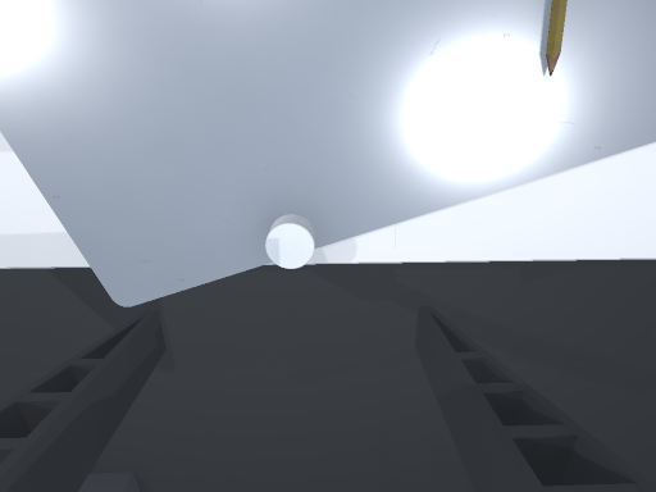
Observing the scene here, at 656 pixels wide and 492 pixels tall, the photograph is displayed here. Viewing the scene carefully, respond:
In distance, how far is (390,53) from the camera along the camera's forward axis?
0.631ft

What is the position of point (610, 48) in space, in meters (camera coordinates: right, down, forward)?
(0.165, -0.115, 0.194)

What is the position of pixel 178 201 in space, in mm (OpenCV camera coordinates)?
(-100, -30, 222)

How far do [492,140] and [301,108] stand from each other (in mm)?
122

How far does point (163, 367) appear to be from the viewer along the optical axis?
44.40 inches

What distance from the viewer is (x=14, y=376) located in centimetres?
112.8

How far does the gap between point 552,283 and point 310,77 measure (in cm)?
112.7

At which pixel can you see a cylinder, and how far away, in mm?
(291,241), 211 mm

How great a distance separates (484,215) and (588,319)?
1170 millimetres

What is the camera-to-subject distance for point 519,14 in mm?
187

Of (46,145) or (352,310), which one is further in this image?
(352,310)

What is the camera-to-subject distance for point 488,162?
217 millimetres

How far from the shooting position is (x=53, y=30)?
0.185m

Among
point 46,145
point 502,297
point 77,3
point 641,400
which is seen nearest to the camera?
point 77,3

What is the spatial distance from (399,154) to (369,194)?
3.1cm

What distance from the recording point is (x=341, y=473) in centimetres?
134.6

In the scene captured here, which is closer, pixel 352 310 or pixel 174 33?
pixel 174 33

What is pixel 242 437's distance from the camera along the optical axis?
49.57 inches
